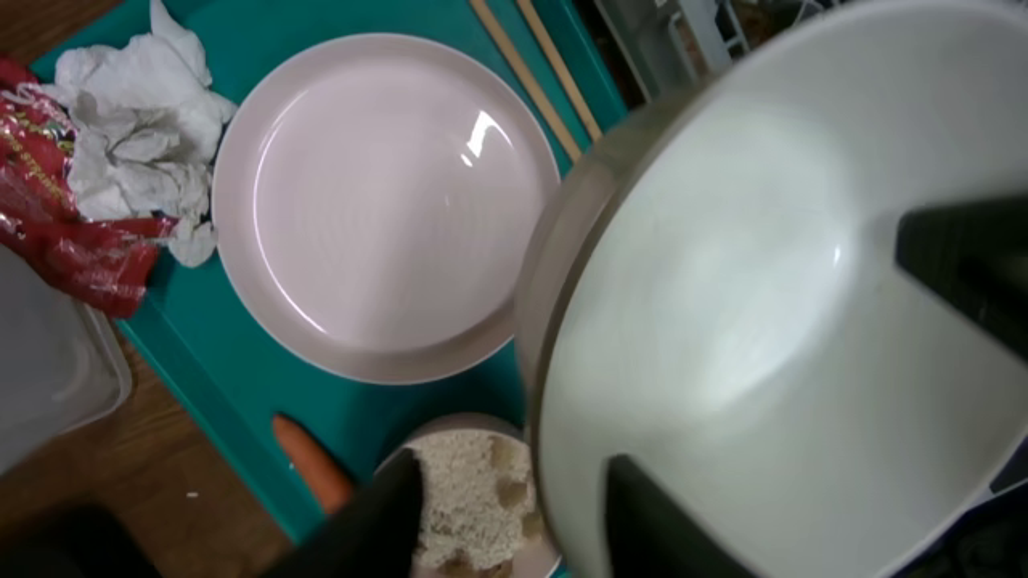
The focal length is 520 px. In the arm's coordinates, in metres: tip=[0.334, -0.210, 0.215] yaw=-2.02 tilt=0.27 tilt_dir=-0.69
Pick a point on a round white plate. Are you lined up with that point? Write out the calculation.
Round white plate: pixel (387, 179)
Going straight down, the gripper lands at: (489, 278)
Gap right in the picture ~ -0.057 m
Gap up in the picture ~ 0.057 m
Picture right, in the arm's axes = (cos(yaw), sin(yaw)) = (cos(-2.02), sin(-2.02)) = (-0.434, -0.901)
Picture up, in the arm's axes = (-sin(yaw), cos(yaw)) = (0.901, -0.434)
Move = gap right * picture right + gap up * picture up = -0.057 * (-0.434, -0.901) + 0.057 * (0.901, -0.434) = (0.076, 0.027) m
Target = tip + move = (0.334, -0.210) + (0.076, 0.027) = (0.410, -0.183) m
Length of the move = sqrt(0.076**2 + 0.027**2) = 0.081 m
Lined up (within 0.02 m)? 0.081 >= 0.02, so no
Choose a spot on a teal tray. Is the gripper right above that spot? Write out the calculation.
Teal tray: pixel (236, 379)
Going straight down, the gripper lands at: (489, 278)
Gap right in the picture ~ -0.153 m
Gap up in the picture ~ -0.063 m
Picture right, in the arm's axes = (cos(yaw), sin(yaw)) = (cos(-2.02), sin(-2.02)) = (-0.434, -0.901)
Picture up, in the arm's axes = (-sin(yaw), cos(yaw)) = (0.901, -0.434)
Move = gap right * picture right + gap up * picture up = -0.153 * (-0.434, -0.901) + (-0.063) * (0.901, -0.434) = (0.010, 0.165) m
Target = tip + move = (0.334, -0.210) + (0.010, 0.165) = (0.344, -0.045) m
Length of the move = sqrt(0.010**2 + 0.165**2) = 0.165 m
Lined up (within 0.02 m)? 0.165 >= 0.02, so no
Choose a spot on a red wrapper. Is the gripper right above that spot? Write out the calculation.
Red wrapper: pixel (90, 257)
Going straight down, the gripper lands at: (489, 278)
Gap right in the picture ~ -0.202 m
Gap up in the picture ~ 0.017 m
Picture right, in the arm's axes = (cos(yaw), sin(yaw)) = (cos(-2.02), sin(-2.02)) = (-0.434, -0.901)
Picture up, in the arm's axes = (-sin(yaw), cos(yaw)) = (0.901, -0.434)
Move = gap right * picture right + gap up * picture up = -0.202 * (-0.434, -0.901) + 0.017 * (0.901, -0.434) = (0.103, 0.175) m
Target = tip + move = (0.334, -0.210) + (0.103, 0.175) = (0.437, -0.035) m
Length of the move = sqrt(0.103**2 + 0.175**2) = 0.203 m
Lined up (within 0.02 m)? 0.203 >= 0.02, so no
